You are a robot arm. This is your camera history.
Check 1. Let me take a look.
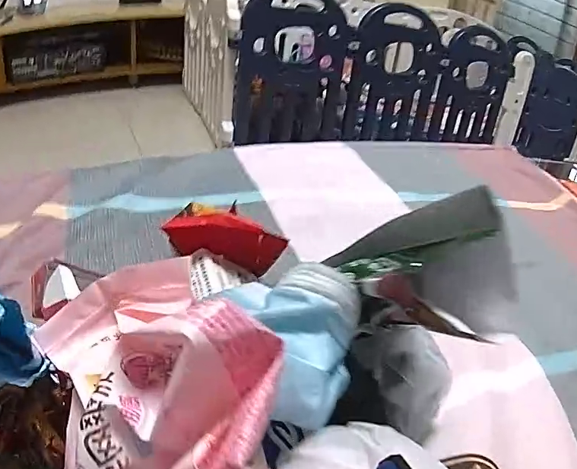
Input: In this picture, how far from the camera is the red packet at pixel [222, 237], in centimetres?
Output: ~25.0 centimetres.
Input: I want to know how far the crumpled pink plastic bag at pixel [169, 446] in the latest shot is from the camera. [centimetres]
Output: ~10.8 centimetres.
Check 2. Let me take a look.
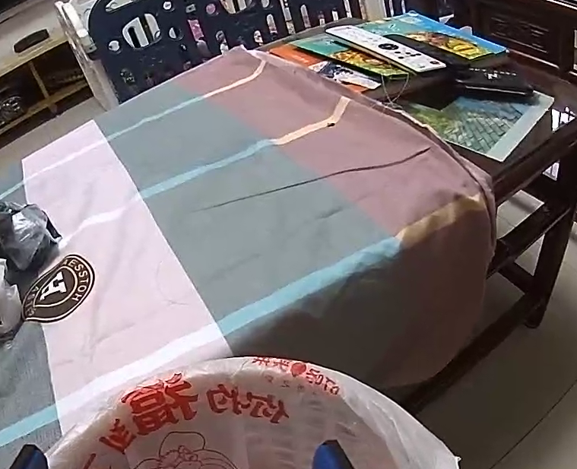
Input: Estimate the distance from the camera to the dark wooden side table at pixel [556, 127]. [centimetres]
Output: ~48.0 centimetres.
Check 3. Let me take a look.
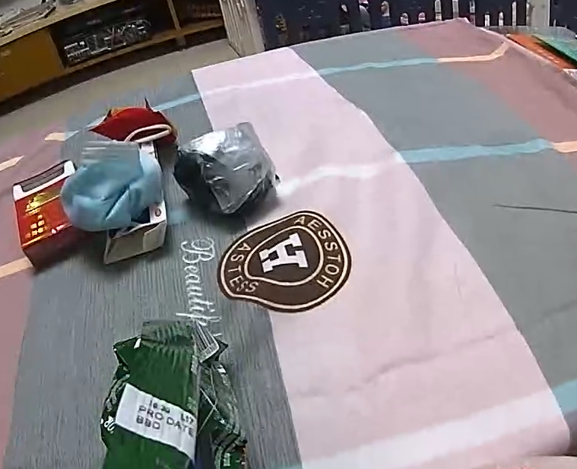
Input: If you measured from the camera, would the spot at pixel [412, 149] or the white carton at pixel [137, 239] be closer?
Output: The white carton at pixel [137, 239].
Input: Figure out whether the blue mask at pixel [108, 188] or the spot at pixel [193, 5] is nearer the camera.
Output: The blue mask at pixel [108, 188].
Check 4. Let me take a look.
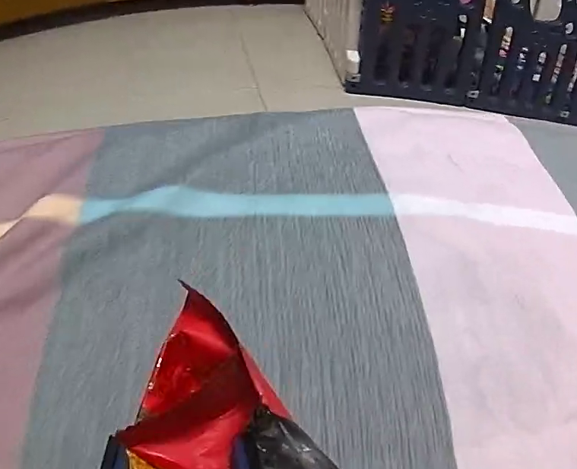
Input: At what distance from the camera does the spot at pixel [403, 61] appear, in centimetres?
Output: ~125.4 centimetres.
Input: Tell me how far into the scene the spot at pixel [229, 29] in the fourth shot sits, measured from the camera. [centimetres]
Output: ~165.1 centimetres.
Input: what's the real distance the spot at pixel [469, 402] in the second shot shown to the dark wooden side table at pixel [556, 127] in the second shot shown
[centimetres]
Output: ~46.2 centimetres.
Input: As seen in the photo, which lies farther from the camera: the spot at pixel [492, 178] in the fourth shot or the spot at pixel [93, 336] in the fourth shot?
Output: The spot at pixel [492, 178] in the fourth shot.
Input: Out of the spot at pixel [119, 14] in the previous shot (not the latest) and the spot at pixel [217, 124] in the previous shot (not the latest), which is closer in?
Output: The spot at pixel [217, 124] in the previous shot (not the latest).
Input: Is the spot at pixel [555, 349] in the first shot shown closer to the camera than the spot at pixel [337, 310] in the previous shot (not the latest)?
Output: No.
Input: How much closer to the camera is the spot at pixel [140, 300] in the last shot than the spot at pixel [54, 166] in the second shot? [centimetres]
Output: 41.9 centimetres.
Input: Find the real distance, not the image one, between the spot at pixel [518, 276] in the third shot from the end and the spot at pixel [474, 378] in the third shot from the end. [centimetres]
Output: ~21.3 centimetres.
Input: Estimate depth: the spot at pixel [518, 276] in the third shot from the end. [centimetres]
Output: ~81.3 centimetres.
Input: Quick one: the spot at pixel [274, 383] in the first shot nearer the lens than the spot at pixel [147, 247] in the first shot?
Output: Yes.
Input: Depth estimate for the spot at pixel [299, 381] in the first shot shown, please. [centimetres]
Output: ~14.8 centimetres.
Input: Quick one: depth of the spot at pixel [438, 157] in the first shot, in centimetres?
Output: ~53.4 centimetres.
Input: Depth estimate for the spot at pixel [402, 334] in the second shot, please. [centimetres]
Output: ~39.6 centimetres.
